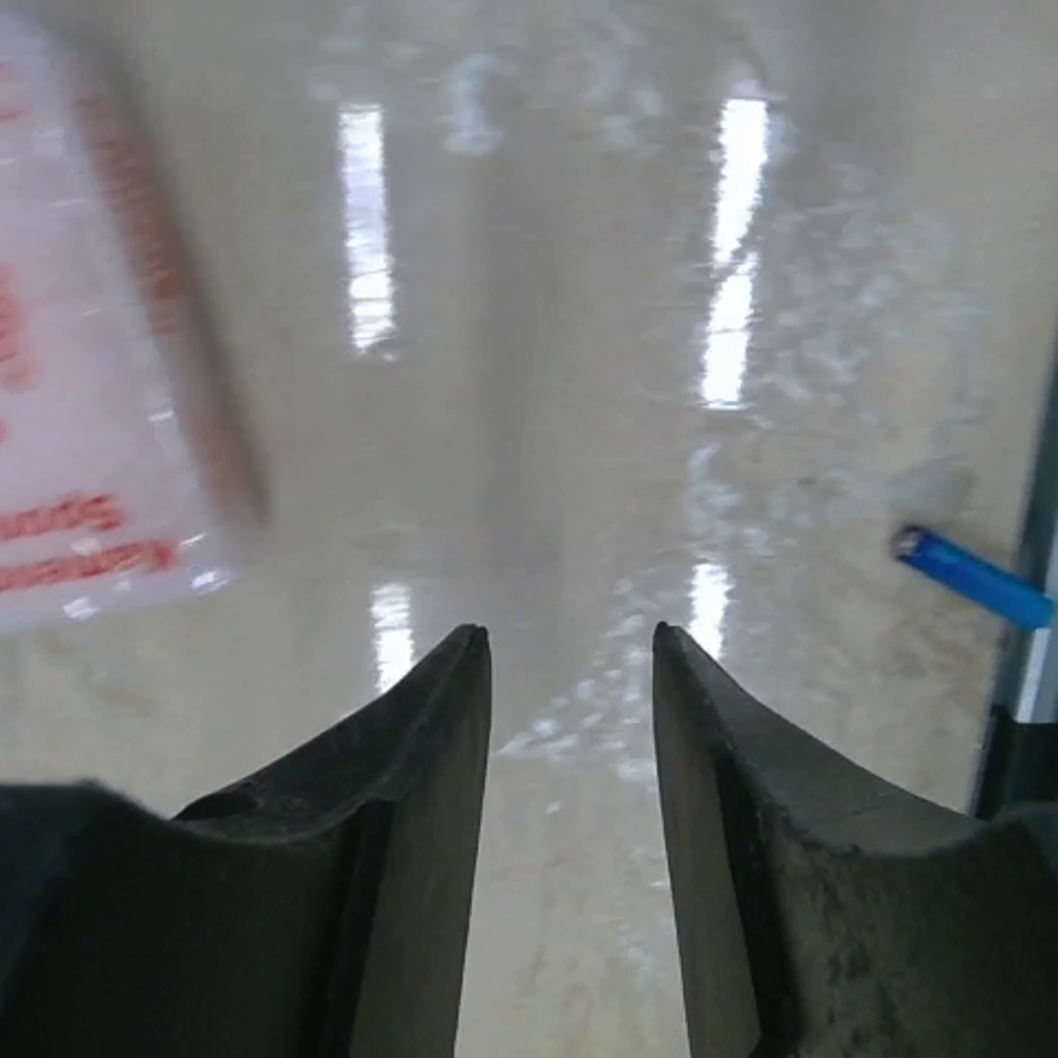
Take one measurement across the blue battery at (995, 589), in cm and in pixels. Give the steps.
Actual size ≈ 4.4 cm
Edges: (895, 536), (1050, 619)
Size in the image = √((1050 - 895)² + (619 - 536)²) = 176 px
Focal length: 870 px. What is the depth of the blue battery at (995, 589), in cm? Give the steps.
Depth = focal length × actual size / size in the image = 870 × 4.4 / 176 = 21.8 cm
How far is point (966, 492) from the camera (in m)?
0.21
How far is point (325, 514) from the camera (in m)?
0.21
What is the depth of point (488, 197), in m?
0.18
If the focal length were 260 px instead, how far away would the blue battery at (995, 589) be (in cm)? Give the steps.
Depth = focal length × actual size / size in the image = 260 × 4.4 / 176 = 6.5 cm
